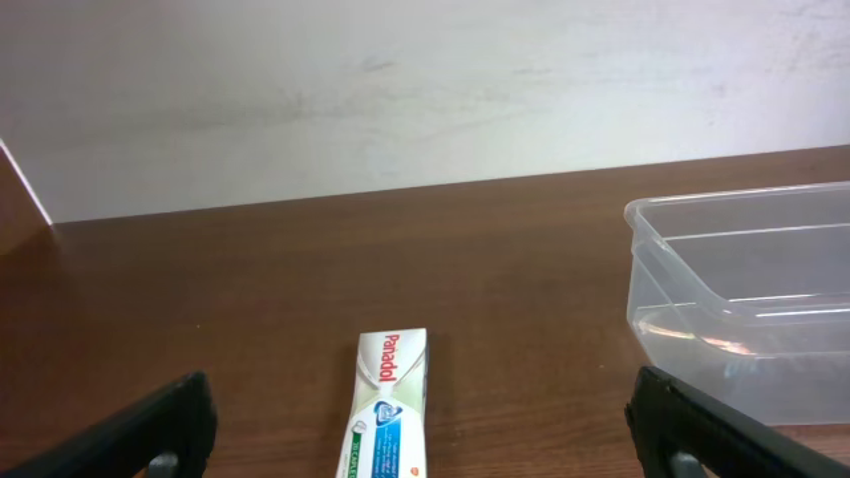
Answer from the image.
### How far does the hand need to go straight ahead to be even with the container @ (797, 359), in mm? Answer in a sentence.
In the pointing direction, the distance still to close between the jaws and the container @ (797, 359) is 104 millimeters.

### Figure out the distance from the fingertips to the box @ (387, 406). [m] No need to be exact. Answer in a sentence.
The distance from the fingertips to the box @ (387, 406) is 0.18 meters.

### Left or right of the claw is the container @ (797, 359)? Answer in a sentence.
The lateral correction needed for the container @ (797, 359) is to the right.

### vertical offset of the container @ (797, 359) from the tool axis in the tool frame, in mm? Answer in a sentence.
The up/down offset of the container @ (797, 359) from the tool axis, in the gripper frame, is 83 millimeters down.

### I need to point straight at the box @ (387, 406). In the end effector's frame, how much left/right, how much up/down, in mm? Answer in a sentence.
To line the gripper up with the box @ (387, 406) in its own frame, it should move 23 millimeters left and 132 millimeters down.

